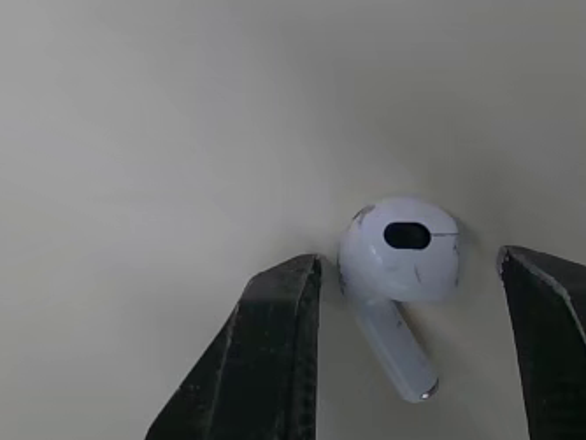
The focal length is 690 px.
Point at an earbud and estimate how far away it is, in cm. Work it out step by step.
Position in the image: (399, 248)
Edge pixels: (399, 198), (399, 391)
Apparent span = 391 - 198 = 193 px
Real span ≈ 2.9 cm
Depth = focal length × real span / apparent span = 690 × 2.9 / 193 = 10.4 cm
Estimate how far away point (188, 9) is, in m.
0.103
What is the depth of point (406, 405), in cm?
10.6
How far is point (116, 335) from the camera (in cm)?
10.7
